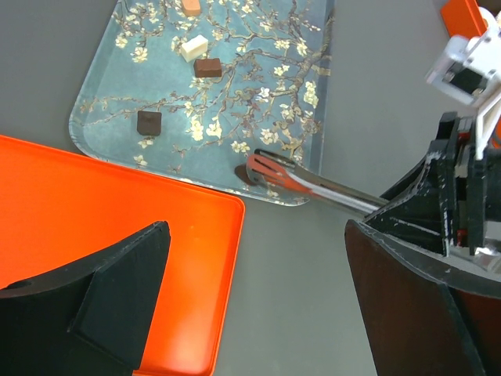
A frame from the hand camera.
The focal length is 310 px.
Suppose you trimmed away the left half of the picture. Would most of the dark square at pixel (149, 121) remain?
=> no
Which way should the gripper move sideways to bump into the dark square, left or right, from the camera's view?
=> left
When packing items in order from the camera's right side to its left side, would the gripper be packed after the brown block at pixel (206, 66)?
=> no
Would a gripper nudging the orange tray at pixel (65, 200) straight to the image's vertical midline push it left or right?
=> right
